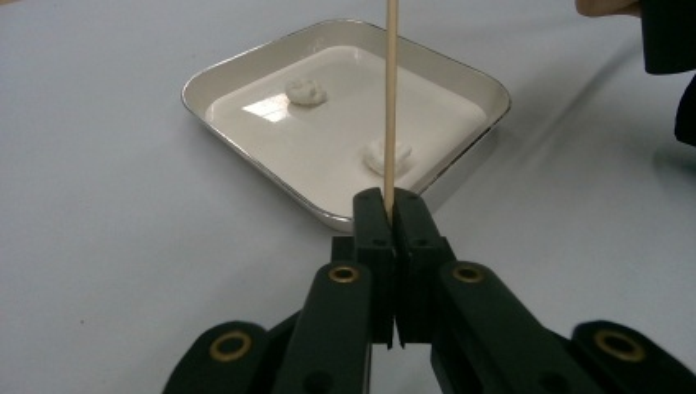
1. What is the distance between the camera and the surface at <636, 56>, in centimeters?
29.0 centimeters
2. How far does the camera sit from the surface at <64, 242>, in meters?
0.153 meters
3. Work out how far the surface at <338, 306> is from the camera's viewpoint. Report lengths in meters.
0.061 meters
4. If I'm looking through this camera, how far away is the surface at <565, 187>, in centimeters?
18.9 centimeters
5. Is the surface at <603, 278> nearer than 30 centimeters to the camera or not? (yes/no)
yes
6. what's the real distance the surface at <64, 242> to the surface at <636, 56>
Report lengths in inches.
16.0 inches
